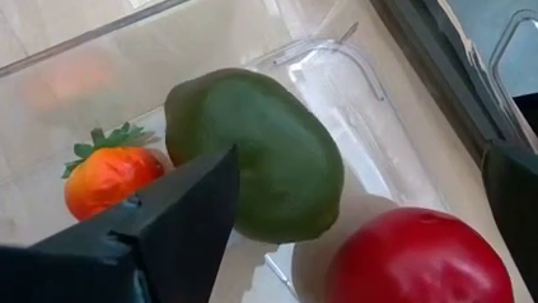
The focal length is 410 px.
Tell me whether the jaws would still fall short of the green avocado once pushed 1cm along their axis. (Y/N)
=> Y
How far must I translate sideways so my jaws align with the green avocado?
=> Left 4cm
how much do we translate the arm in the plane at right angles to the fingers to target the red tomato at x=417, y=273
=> Right 2cm, then down 4cm
